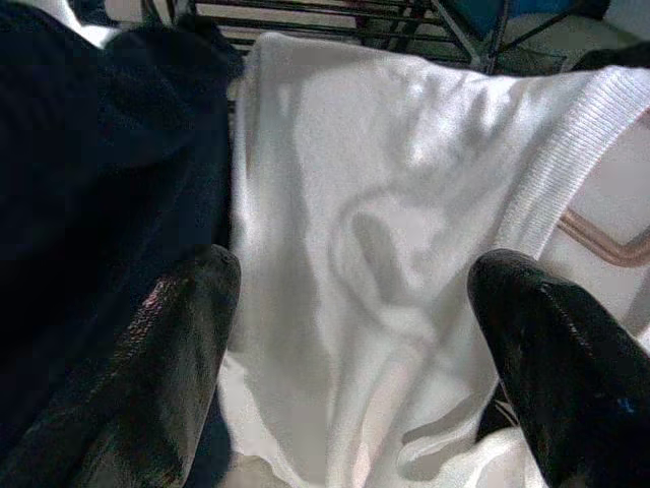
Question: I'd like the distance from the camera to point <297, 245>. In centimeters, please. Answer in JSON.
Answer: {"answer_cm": 31.3}

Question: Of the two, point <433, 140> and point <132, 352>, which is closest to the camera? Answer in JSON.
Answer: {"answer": "point <132, 352>"}

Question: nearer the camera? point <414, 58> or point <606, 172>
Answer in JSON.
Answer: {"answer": "point <606, 172>"}

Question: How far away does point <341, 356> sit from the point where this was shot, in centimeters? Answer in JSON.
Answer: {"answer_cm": 34.6}

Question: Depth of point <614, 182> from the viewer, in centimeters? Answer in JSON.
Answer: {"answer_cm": 18.6}

